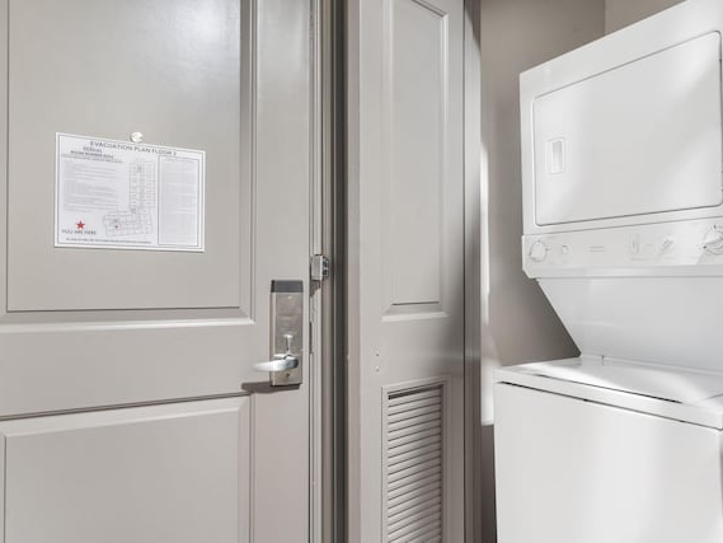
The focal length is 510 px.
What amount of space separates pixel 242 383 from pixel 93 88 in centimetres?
75

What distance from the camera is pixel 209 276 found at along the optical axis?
1.24 metres

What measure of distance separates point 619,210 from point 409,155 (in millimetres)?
551

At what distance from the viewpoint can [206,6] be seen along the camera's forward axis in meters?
1.23

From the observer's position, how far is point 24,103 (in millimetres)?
1037

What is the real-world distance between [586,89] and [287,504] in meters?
1.31

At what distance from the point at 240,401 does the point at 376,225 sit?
1.83 ft

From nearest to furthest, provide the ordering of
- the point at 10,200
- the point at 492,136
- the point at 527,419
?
1. the point at 10,200
2. the point at 527,419
3. the point at 492,136

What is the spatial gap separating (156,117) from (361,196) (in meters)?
0.51

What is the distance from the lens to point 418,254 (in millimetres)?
1446

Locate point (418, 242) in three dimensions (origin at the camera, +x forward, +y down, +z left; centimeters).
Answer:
(144, -8, -16)

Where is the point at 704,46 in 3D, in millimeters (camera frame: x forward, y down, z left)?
(1071, -470, -717)

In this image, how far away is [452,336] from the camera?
1542mm

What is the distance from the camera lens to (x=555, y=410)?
1.21 metres

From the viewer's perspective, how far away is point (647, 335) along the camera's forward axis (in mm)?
1300

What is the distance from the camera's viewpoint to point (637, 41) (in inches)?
47.0

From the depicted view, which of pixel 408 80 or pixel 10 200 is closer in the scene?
pixel 10 200

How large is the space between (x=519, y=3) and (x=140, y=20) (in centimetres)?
123

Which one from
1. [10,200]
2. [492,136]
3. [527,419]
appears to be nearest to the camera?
[10,200]

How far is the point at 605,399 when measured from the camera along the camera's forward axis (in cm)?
111

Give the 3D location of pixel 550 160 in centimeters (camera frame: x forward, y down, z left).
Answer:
(141, -30, -52)

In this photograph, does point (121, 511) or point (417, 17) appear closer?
point (121, 511)
